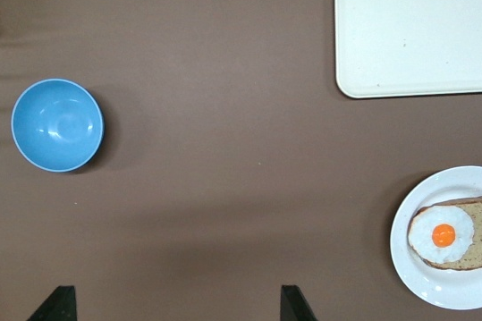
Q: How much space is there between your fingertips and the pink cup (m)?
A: no pink cup visible
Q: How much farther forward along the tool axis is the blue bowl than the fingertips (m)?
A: 0.384
